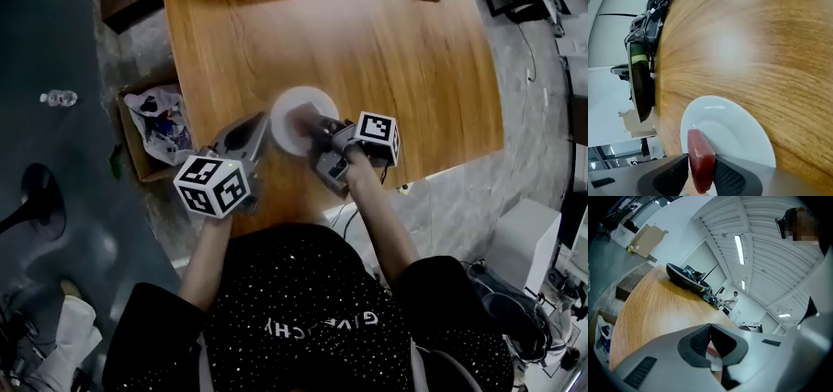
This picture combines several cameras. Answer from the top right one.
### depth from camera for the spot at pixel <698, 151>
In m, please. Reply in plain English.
Judging by eye, the spot at pixel <698, 151> is 0.081 m from the camera.

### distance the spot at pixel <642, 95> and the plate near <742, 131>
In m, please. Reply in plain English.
Going straight from the spot at pixel <642, 95> to the plate near <742, 131> covers 0.426 m.

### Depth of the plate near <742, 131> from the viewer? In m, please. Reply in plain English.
In camera coordinates, the plate near <742, 131> has a depth of 0.071 m.

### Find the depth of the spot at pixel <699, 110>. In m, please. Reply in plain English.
The estimated depth of the spot at pixel <699, 110> from the camera is 0.114 m.

